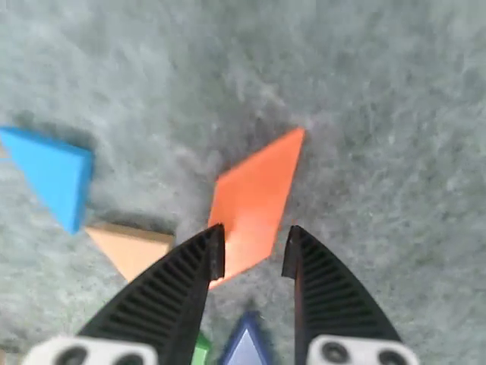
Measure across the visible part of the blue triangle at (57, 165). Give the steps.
True size ≈ 2.4 cm
Endpoints: (30, 185), (82, 149)
Apparent size = √((82 - 30)² + (185 - 149)²) = 63 px
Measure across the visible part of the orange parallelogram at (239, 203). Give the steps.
True size ≈ 2.6 cm
Endpoints: (213, 196), (282, 215)
Apparent size = √((282 - 213)² + (215 - 196)²) = 72 px
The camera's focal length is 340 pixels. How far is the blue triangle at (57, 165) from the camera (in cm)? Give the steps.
Distance = focal length · true size / apparent size = 340 · 2.4 / 63 = 13.0 cm
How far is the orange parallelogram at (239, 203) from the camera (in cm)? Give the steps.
Distance = focal length · true size / apparent size = 340 · 2.6 / 72 = 12.3 cm
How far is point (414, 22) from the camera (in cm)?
11.1
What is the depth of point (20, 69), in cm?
13.0
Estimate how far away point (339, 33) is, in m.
0.12
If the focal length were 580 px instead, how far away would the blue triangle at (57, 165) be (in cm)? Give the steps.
Distance = focal length · true size / apparent size = 580 · 2.4 / 63 = 22.1 cm
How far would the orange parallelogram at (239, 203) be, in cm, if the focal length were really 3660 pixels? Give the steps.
Distance = focal length · true size / apparent size = 3660 · 2.6 / 72 = 132.2 cm
